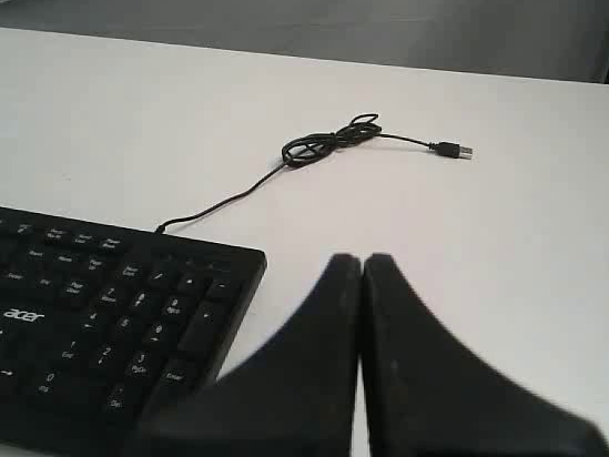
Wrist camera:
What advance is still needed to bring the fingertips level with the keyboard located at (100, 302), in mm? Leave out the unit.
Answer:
159
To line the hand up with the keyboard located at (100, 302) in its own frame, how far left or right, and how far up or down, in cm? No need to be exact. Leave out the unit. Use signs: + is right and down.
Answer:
-14, 10
